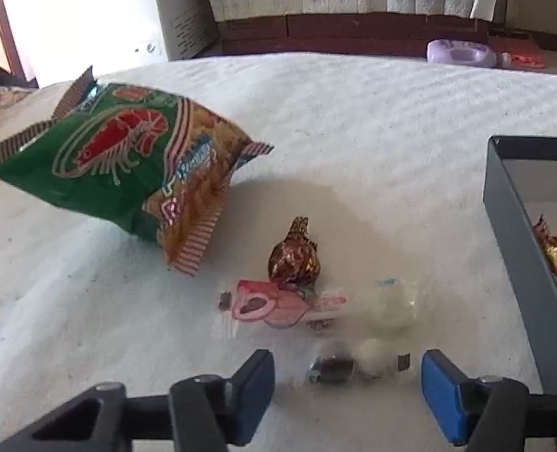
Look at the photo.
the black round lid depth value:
Can't see any black round lid.
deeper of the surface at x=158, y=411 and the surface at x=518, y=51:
The surface at x=518, y=51.
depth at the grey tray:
17.6 cm.
